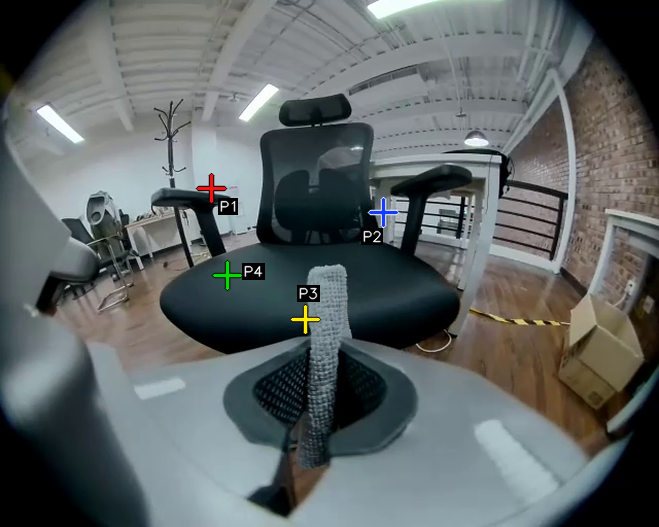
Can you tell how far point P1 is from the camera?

268.7 cm

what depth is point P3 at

16.7 cm

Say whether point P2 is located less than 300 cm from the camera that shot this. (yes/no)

yes

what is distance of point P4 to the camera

25.6 cm

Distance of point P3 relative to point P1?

381.3 cm

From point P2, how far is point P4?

130.2 cm

